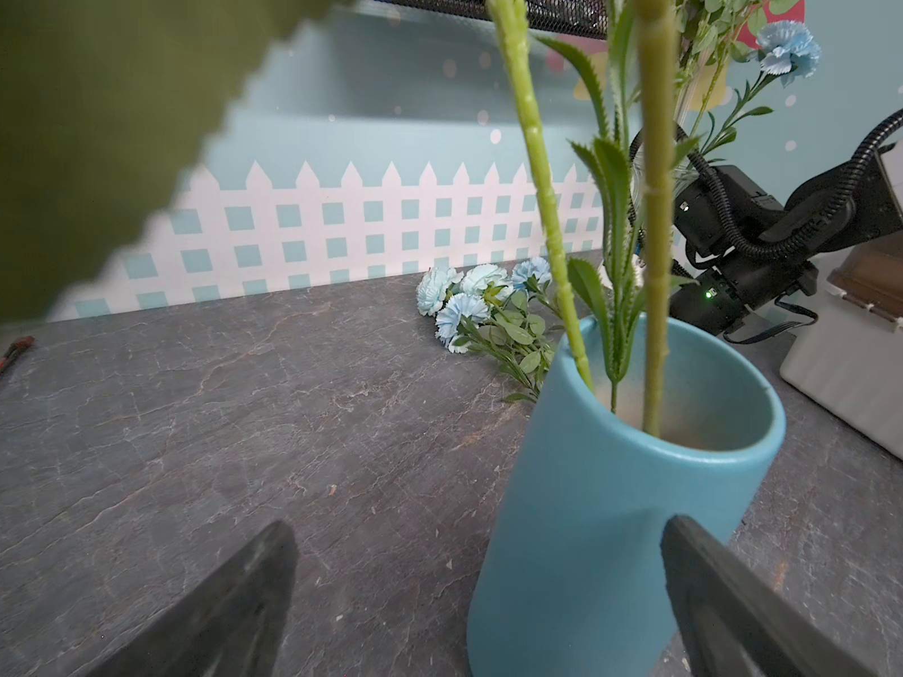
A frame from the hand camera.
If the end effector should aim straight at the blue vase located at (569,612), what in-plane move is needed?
right by 32 millimetres, down by 58 millimetres

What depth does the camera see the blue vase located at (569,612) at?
135 millimetres

